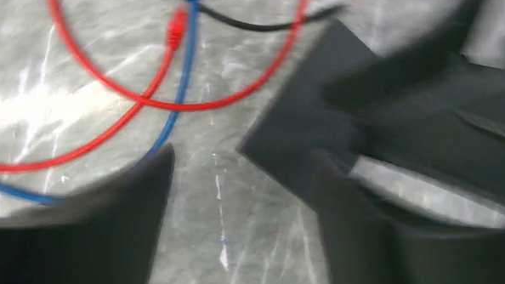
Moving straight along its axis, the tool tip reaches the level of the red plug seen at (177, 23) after 16.8 centimetres.
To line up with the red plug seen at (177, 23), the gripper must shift left.
